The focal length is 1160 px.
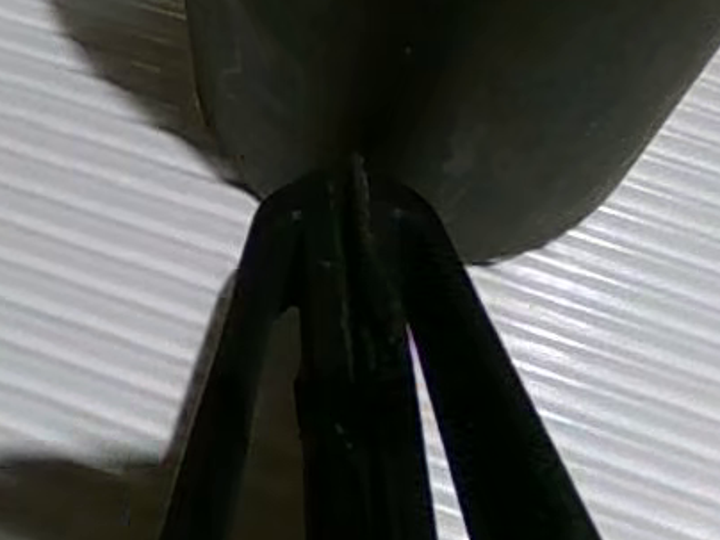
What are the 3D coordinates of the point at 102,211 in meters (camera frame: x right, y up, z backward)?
(-0.034, 0.008, -0.148)

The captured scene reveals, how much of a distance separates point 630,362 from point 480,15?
6.4 centimetres

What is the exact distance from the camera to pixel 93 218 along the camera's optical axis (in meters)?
0.15

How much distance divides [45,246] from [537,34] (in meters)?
0.07

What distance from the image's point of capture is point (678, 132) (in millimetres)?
165

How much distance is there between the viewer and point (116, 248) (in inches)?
5.75

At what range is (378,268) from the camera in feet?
0.36

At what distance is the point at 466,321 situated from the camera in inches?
4.17

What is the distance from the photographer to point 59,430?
0.13 m

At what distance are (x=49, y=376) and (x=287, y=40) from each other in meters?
0.05

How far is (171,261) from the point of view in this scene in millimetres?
146

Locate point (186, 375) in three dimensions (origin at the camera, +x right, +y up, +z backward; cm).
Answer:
(-2.1, -1.3, -13.8)

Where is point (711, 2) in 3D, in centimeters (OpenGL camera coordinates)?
(3.2, 2.4, -10.9)

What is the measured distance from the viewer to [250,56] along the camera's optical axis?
121 mm

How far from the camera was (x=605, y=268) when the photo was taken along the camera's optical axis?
15.6cm
